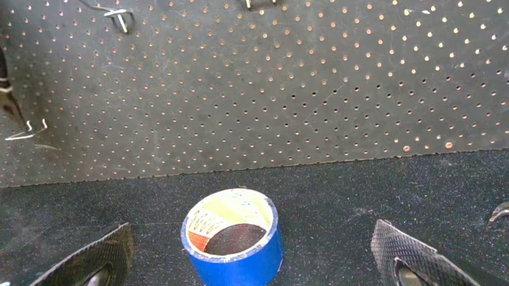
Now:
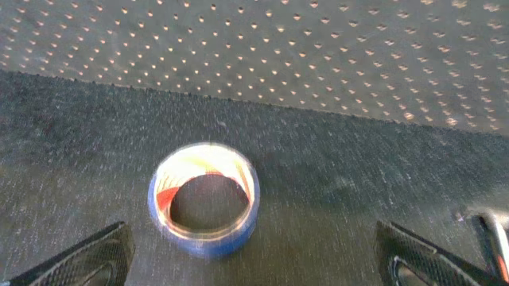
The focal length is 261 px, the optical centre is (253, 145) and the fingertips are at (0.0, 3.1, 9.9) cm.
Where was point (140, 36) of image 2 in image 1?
[173, 129]
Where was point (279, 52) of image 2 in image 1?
[277, 118]
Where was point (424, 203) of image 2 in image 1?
[449, 214]
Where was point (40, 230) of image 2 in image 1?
out of view
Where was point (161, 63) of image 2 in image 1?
[190, 148]
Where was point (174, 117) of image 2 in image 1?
[202, 189]
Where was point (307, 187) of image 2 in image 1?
[327, 219]
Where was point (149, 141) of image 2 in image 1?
[183, 209]
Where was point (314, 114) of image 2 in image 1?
[322, 166]
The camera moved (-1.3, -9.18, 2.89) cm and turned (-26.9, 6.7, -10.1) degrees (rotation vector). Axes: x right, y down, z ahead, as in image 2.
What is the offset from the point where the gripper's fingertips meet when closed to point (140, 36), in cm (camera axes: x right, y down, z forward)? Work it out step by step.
In image 1: (173, 129)
Lens distortion: small
With the camera's turn undone = (173, 129) rotated by (26.9, -6.7, 10.1) degrees = (138, -34)
Shift in y = -34 - 36 = -70 px
Pixels from centre = -34 - 145 = -179 px
Depth = (focal length * move down - pixels from centre * move ahead) / shift = (261 * (-9.18) - (-179) * 2.89) / (-70) = (-2395.98 - (-517.31)) / (-70) = -1878.67 / (-70) = 26.8 cm
Right of the camera ≈ -11.7 cm
Down from the camera ≈ -11.4 cm
From the fingertips = (right, down, depth) - fingertips = (-11.7, -11.4, 26.8) - (0.0, 3.1, 9.9) = (-11.7, -14.5, 16.9) cm
Between the fingers? no
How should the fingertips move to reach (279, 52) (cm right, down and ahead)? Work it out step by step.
In image 1: (277, 118)
Lens distortion: small
With the camera's turn undone = (277, 118) rotated by (26.9, -6.7, 10.1) degrees = (265, -19)
Shift in y = -19 - 52 = -71 px
Pixels from centre = -19 - 145 = -164 px
Depth = (focal length * move down - pixels from centre * move ahead) / shift = (261 * (-9.18) - (-164) * 2.89) / (-71) = (-2395.98 - (-473.96)) / (-71) = -1922.02 / (-71) = 27.1 cm
Right of the camera = (x - centre x) * depth / focal length = (279 - 253) * 27.1 / 261 = 2.7 cm
Down from the camera = (y - centre y) * depth / focal length = (52 - 145) * 27.1 / 261 = -9.7 cm
From the fingertips = (right, down, depth) - fingertips = (2.7, -9.7, 27.1) - (0.0, 3.1, 9.9) = (2.7, -12.8, 17.2) cm
Between the fingers? no
